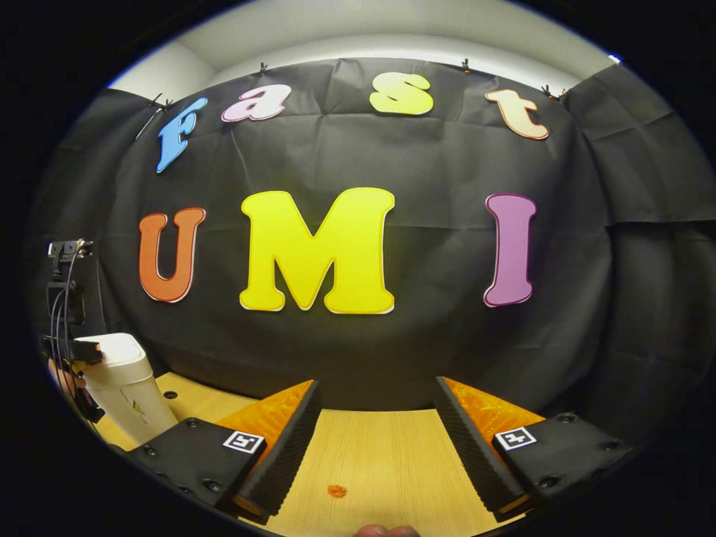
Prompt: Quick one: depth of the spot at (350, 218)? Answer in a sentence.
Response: Its depth is about 48.2 centimetres.

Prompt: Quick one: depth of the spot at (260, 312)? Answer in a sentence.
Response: Its depth is about 50.7 centimetres.

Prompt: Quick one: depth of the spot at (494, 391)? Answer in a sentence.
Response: Its depth is about 50.2 centimetres.

